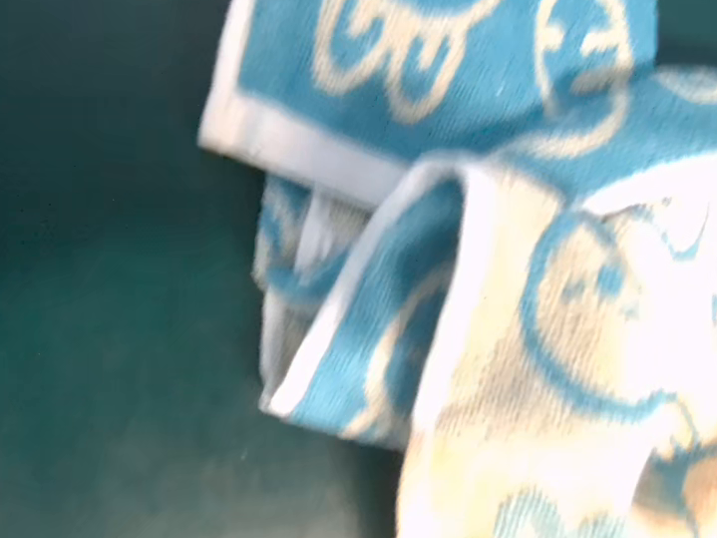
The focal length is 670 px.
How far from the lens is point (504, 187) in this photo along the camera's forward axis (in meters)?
0.149

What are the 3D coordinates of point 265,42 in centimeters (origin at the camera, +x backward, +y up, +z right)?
(-16.5, 5.2, -2.3)

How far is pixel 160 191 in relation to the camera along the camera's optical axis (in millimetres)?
181

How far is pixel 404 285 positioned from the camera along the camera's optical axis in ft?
0.537

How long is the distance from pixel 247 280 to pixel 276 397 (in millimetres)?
35

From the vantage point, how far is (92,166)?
177 millimetres

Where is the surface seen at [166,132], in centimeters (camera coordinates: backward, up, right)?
(-18.1, 3.4, -5.2)

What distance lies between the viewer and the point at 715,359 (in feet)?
0.700

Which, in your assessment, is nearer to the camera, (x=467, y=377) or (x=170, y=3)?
(x=467, y=377)

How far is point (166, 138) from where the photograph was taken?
0.181 metres

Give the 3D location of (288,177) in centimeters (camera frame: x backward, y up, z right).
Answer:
(-17.8, 2.3, -1.9)

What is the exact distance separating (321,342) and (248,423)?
0.043 metres

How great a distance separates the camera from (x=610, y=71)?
0.188 metres

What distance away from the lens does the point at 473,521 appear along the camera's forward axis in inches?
6.46

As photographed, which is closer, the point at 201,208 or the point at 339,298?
the point at 339,298

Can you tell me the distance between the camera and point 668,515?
0.187m

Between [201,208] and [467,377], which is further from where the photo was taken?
[201,208]

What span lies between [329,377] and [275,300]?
29 millimetres

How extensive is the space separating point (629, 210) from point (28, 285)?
0.157 meters

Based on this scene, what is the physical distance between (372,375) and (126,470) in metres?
0.074

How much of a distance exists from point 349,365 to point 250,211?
0.051 metres
